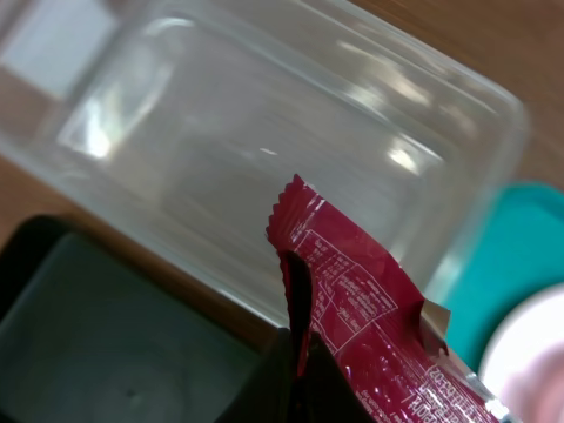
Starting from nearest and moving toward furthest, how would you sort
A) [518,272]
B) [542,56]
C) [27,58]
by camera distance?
[27,58] → [518,272] → [542,56]

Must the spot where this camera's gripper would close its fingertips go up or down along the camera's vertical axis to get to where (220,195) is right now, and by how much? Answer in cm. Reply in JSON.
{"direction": "up", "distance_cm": 4.7}

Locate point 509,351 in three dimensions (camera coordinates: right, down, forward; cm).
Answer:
(17.2, 10.7, 28.0)

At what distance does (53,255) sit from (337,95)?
0.907ft

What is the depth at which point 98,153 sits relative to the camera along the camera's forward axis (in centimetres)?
33.6

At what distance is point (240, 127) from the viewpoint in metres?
0.331

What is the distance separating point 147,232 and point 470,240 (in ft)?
0.877

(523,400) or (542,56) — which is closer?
(523,400)

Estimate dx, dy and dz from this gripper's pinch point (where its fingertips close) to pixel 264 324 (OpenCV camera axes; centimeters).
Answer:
(-1.7, 5.7, 21.3)

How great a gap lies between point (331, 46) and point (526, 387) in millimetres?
316

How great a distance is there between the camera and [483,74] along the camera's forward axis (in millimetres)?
326

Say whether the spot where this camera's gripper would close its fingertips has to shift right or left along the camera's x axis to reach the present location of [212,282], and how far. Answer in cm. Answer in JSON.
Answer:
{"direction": "left", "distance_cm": 6.0}

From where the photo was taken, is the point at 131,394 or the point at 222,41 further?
the point at 222,41

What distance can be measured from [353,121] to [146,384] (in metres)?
0.274

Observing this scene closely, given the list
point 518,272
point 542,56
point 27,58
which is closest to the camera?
point 27,58

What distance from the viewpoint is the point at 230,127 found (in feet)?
1.088

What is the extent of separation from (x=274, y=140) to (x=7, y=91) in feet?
0.799

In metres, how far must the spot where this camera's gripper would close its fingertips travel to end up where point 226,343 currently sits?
0.229

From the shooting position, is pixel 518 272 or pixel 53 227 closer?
pixel 518 272

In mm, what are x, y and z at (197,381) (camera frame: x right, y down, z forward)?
(-67, 135, 304)

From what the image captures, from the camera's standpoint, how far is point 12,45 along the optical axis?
259mm

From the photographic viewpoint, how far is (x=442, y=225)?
308 mm

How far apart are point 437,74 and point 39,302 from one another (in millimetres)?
389

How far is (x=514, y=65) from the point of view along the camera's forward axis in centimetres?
32.6

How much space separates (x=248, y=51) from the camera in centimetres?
34.1

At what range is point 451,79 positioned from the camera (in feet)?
1.067

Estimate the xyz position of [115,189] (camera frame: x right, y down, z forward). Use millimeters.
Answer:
(-142, -19, 331)
